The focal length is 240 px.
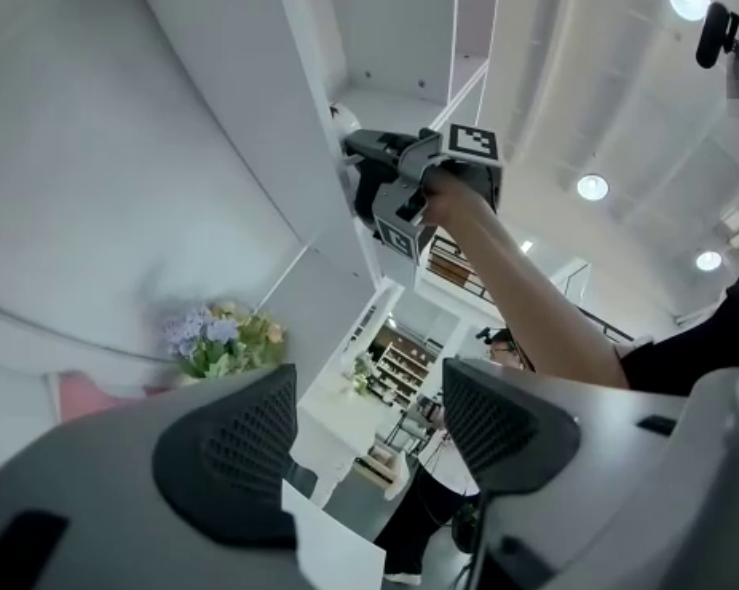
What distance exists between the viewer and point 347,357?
1.76m

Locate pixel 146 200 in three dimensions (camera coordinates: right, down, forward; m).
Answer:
(-0.329, -0.124, 0.256)

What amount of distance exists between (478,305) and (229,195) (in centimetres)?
443.3

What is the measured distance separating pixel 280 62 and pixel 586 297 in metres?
6.71

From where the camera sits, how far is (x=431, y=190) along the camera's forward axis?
0.23 metres

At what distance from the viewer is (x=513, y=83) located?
9.998 ft

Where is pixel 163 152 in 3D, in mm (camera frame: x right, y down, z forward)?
(-296, -190, 238)

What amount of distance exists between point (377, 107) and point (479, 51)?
1.309 feet

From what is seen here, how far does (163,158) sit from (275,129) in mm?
193

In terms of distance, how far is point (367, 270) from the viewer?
487mm

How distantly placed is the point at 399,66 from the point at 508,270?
0.44m

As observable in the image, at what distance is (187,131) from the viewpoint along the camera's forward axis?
0.25 metres

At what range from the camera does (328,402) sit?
1.22 meters

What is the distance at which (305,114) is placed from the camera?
16.9 cm

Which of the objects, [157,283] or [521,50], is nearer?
[157,283]

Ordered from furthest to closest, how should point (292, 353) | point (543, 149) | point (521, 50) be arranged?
point (543, 149) → point (521, 50) → point (292, 353)

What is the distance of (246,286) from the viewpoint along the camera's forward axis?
547mm

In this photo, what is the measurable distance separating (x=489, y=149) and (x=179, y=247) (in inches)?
19.02

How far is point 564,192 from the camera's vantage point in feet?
13.85

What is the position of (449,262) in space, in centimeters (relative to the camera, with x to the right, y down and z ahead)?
(172.9, -67.7, 504.0)

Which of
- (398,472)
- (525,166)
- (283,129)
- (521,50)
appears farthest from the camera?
(525,166)

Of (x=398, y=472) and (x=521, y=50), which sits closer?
(x=398, y=472)
